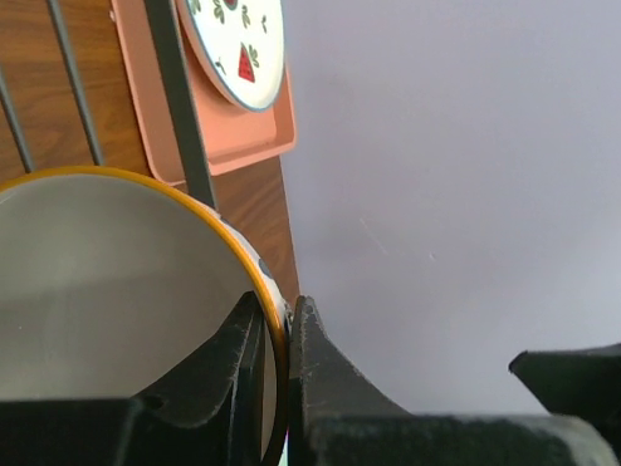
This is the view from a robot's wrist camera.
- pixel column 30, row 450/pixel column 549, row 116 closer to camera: pixel column 30, row 450
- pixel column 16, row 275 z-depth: 145 mm
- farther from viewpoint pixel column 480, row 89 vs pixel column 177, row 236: pixel column 480, row 89
